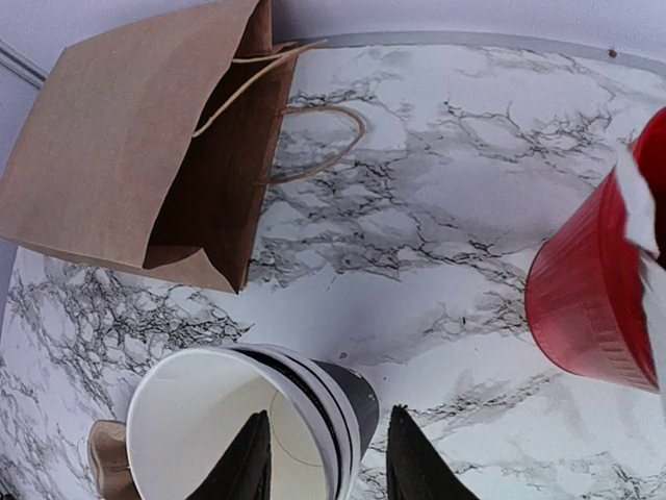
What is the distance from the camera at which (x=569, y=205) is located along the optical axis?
0.715ft

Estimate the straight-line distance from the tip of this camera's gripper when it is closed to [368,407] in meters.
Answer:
0.117

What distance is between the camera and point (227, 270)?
0.294 m

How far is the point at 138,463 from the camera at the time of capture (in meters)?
0.117

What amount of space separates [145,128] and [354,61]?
203mm

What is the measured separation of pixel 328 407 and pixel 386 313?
13.4cm

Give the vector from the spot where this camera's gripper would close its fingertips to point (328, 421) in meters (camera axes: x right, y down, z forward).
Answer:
(0.000, 0.006, 0.017)

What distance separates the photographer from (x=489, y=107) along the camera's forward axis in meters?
0.257

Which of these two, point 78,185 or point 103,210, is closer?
point 103,210

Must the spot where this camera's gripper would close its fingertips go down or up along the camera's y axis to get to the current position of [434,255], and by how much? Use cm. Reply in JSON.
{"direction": "up", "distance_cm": 4.6}

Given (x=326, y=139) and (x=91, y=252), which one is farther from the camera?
(x=326, y=139)

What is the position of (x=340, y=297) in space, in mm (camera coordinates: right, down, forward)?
(12, 36, 259)

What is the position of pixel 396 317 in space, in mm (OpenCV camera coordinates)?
(50, 48, 242)

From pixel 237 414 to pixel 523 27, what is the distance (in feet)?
1.286

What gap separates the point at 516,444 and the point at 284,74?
376mm

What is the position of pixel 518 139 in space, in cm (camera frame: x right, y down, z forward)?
(15.1, -8.4, 24.4)

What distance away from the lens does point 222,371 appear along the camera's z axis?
0.143 meters

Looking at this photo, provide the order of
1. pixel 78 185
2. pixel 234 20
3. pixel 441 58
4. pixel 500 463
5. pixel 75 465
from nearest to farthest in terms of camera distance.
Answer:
1. pixel 500 463
2. pixel 78 185
3. pixel 234 20
4. pixel 441 58
5. pixel 75 465

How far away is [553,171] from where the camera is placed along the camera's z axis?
0.228 m

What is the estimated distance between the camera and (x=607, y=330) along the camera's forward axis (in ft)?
0.311

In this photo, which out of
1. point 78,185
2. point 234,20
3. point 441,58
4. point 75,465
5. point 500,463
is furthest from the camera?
point 75,465

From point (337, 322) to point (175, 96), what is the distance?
20.2 centimetres

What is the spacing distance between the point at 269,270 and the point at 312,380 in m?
0.168

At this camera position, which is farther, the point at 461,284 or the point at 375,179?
the point at 375,179

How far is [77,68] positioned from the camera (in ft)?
1.025

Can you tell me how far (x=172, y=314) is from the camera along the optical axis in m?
0.306

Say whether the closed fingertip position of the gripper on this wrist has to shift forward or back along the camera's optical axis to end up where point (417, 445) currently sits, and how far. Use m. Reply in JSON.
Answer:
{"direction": "back", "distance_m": 0.021}
